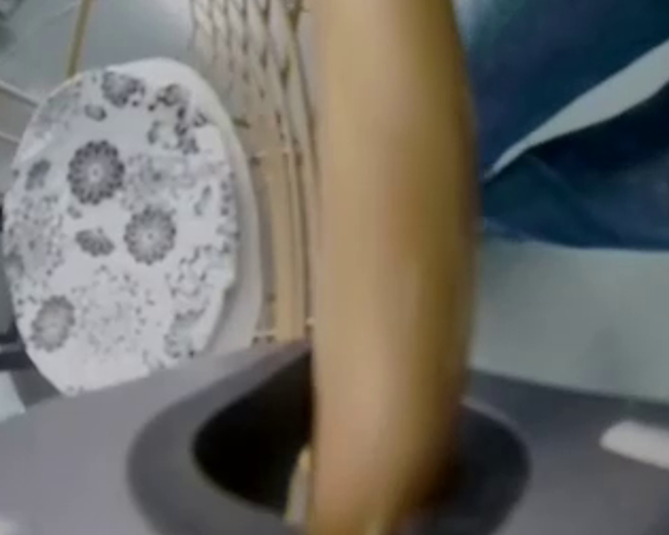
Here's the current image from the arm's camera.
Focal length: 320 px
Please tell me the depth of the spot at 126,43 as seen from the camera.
32.2 inches.
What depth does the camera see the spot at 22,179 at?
13.0 inches.
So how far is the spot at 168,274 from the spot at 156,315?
1.7 inches.
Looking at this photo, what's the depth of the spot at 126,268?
13.0 inches.
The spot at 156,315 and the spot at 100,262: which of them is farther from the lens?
The spot at 100,262.
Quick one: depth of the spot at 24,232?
13.6 inches.
